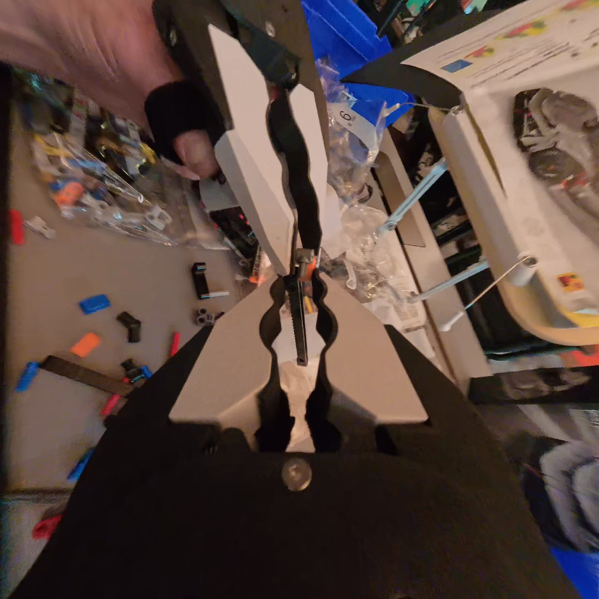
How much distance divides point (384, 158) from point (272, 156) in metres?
0.587

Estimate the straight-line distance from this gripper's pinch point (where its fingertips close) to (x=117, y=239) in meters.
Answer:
0.156

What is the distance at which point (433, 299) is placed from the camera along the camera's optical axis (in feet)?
1.603

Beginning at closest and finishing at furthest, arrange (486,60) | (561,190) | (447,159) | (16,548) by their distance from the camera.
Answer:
(16,548) → (561,190) → (447,159) → (486,60)

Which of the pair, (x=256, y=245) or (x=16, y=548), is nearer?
(x=16, y=548)

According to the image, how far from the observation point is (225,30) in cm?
10.4

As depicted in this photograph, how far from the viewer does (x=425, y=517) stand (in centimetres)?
4.4

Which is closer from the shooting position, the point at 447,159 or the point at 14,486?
the point at 14,486

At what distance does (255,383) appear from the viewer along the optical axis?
7.2cm

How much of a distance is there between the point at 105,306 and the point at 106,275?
2.5cm

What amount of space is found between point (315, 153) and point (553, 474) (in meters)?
0.497

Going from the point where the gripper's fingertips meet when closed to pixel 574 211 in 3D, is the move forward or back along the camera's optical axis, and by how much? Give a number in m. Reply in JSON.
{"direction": "forward", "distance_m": 0.081}

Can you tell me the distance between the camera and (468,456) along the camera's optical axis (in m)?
0.056

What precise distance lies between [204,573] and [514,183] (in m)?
0.346

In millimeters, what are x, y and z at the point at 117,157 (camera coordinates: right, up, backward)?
(-154, 120, -213)

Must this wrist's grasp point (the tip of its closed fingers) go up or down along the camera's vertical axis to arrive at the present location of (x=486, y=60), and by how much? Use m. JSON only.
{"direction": "up", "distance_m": 0.288}

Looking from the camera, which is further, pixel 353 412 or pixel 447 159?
pixel 447 159

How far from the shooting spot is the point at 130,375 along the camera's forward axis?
0.170 m

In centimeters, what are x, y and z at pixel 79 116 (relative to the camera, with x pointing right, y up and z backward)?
(-17.6, 14.7, -20.1)

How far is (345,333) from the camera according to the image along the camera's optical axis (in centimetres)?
9.0

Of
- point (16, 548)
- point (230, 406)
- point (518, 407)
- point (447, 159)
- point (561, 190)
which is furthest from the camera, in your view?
point (518, 407)

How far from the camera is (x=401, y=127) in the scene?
7.288 feet

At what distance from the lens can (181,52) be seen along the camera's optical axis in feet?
0.311

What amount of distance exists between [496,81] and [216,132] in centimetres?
38.5

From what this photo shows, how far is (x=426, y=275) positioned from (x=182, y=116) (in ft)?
1.643

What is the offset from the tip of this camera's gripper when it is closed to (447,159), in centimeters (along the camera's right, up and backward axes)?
(17.5, 15.0, -14.5)

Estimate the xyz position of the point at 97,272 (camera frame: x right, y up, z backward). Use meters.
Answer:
(-0.148, 0.020, -0.184)
